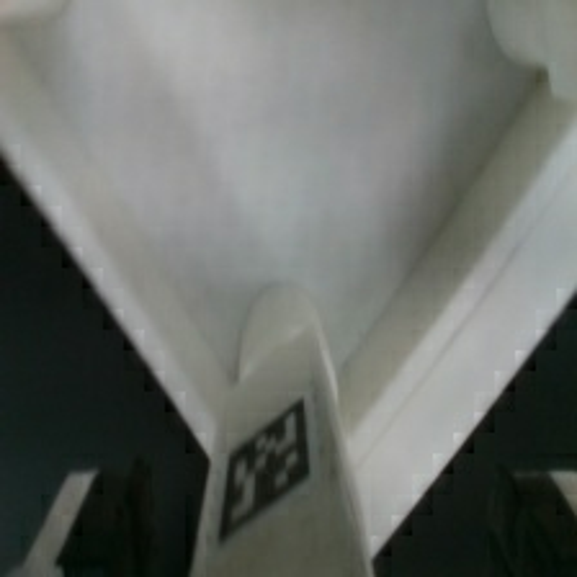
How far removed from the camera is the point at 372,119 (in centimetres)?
14.3

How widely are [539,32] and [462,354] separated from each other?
0.059m

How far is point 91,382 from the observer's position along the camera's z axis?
6.00 inches

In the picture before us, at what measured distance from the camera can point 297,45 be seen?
0.137 m

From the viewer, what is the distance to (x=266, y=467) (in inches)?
3.53

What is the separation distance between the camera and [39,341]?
0.148 m

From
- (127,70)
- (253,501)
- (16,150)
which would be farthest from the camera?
(127,70)

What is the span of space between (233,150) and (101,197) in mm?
43

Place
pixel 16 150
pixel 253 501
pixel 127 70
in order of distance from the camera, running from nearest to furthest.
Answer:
1. pixel 253 501
2. pixel 16 150
3. pixel 127 70

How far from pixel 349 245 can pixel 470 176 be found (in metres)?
0.046

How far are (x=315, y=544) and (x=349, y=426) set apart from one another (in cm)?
6.9

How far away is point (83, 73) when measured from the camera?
0.132m

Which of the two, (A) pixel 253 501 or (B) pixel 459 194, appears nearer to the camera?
(A) pixel 253 501

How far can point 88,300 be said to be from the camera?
0.147 m

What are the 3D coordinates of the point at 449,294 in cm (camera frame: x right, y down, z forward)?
(5.1, 0.2, 13.1)

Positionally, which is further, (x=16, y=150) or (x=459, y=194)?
(x=459, y=194)

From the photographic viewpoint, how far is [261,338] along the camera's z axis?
0.434 feet

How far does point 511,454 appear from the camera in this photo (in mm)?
175

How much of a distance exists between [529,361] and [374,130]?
0.086 m

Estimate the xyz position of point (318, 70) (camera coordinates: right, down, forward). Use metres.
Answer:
(0.009, -0.041, 0.139)

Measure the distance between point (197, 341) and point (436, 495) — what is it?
108 millimetres

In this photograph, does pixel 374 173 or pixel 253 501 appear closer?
pixel 253 501

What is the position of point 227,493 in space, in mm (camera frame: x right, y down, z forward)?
(-14, 26, 91)
